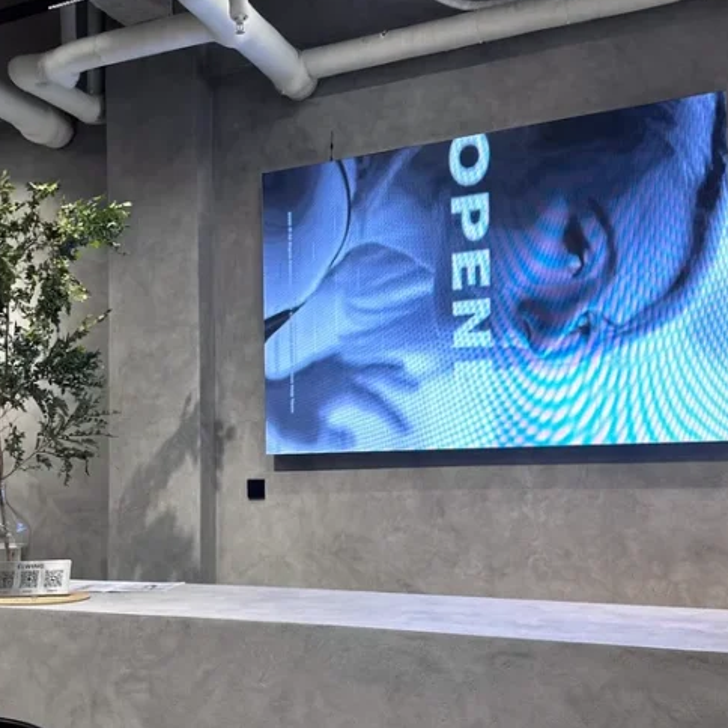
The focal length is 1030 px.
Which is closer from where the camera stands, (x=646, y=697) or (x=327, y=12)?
(x=646, y=697)

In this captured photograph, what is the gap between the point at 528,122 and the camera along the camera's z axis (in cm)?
413

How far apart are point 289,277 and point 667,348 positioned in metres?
1.65

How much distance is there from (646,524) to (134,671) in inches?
77.3

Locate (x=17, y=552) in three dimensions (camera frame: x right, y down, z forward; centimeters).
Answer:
(-119, 65, 350)

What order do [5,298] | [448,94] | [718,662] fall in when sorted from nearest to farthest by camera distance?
[718,662]
[5,298]
[448,94]

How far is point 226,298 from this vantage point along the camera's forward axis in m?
4.70

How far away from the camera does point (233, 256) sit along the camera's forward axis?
471 centimetres

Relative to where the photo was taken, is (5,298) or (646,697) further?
(5,298)

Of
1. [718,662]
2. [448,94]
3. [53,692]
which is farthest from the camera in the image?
[448,94]

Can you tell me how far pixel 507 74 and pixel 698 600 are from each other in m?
2.18

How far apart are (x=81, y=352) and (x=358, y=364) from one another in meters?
1.14

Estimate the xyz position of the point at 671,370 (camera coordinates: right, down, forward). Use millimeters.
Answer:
(1110, 25, 3708)

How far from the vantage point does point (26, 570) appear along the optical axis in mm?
3175

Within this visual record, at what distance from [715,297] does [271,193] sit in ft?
6.45

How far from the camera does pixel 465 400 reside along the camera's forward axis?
407 cm

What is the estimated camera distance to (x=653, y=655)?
217cm

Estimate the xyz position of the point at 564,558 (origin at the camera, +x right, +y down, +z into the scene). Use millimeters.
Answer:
(769, 746, 3928)

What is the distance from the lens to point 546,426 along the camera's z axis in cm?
390

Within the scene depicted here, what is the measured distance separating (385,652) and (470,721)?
0.84 feet

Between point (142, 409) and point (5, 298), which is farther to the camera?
point (142, 409)

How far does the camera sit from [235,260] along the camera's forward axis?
470 cm

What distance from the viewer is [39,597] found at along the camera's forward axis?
10.4ft
